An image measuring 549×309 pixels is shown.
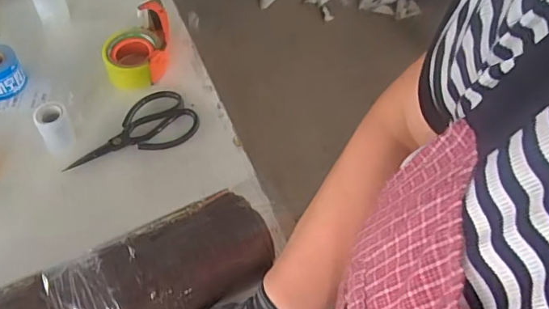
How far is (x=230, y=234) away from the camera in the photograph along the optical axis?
19.77 inches

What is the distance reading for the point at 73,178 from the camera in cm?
63.7

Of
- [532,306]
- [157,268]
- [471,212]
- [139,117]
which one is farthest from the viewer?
[139,117]

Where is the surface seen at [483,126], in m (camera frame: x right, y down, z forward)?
(0.102, -0.014, 0.263)

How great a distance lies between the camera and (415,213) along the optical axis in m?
0.286

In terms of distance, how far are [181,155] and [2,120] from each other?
311 millimetres

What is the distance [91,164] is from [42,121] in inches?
3.68

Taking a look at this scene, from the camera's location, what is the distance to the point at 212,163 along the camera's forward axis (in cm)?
68.7

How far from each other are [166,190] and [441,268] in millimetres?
467

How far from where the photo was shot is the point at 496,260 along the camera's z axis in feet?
0.791

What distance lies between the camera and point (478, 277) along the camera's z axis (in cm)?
24.4

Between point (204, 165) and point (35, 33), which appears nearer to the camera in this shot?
point (204, 165)

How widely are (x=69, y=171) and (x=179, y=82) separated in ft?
0.769

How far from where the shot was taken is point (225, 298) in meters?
0.510

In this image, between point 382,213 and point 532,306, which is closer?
point 532,306

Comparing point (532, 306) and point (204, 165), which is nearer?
point (532, 306)

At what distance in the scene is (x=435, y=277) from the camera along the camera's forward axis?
266 millimetres

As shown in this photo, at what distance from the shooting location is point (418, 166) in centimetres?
30.8

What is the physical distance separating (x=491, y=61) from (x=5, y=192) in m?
0.591

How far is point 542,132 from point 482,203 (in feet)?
0.134

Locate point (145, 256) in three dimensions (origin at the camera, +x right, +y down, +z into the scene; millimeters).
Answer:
(-131, 103, 460)

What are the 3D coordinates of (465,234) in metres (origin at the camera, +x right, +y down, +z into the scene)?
(0.091, 0.039, 0.252)

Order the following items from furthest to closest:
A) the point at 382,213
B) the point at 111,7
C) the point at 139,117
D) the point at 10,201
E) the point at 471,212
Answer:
1. the point at 111,7
2. the point at 139,117
3. the point at 10,201
4. the point at 382,213
5. the point at 471,212
